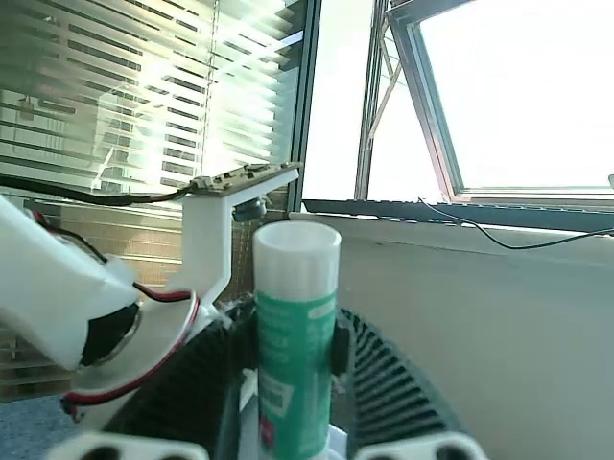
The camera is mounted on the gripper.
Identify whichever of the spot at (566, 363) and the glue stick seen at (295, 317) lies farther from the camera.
the spot at (566, 363)
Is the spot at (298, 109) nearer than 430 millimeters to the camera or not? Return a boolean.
false
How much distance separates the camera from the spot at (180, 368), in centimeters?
about 9.3 centimeters
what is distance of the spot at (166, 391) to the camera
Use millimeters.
about 87 millimeters
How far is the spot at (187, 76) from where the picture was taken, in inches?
about 27.9 inches
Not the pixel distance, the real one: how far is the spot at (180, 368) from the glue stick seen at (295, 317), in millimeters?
about 28 millimeters
